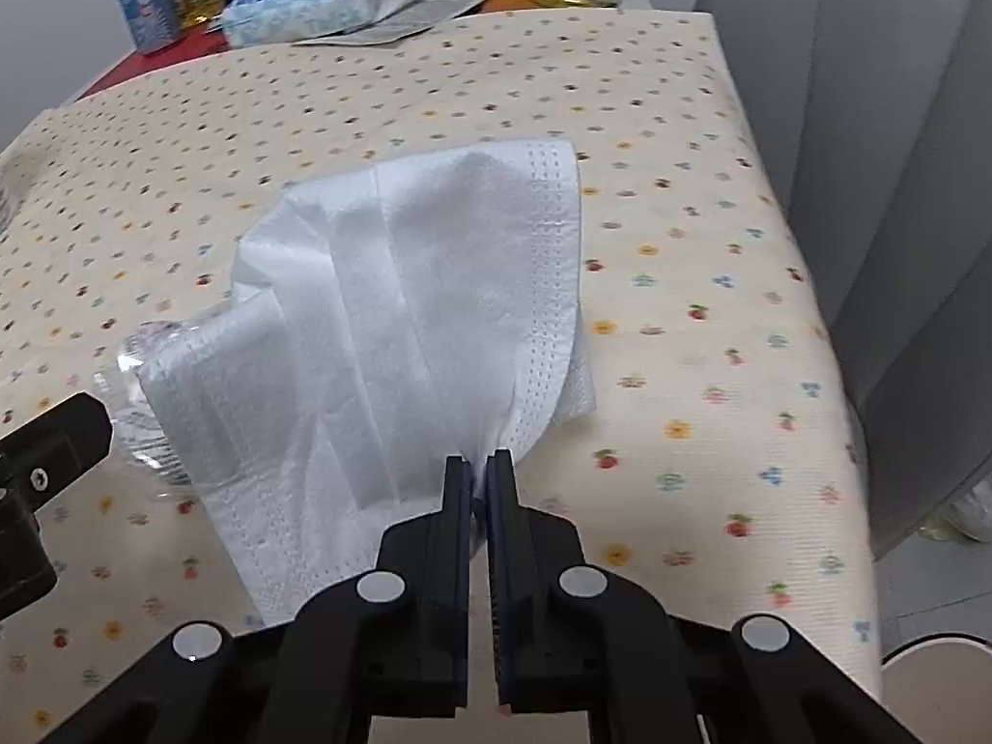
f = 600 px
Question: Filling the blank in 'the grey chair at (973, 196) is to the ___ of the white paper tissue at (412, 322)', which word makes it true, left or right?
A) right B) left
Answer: A

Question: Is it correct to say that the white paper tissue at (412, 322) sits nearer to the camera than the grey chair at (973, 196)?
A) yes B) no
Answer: A

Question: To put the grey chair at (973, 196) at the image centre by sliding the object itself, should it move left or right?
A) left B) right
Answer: A

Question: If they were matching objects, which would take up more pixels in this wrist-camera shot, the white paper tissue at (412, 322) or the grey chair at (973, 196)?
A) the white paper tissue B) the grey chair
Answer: A

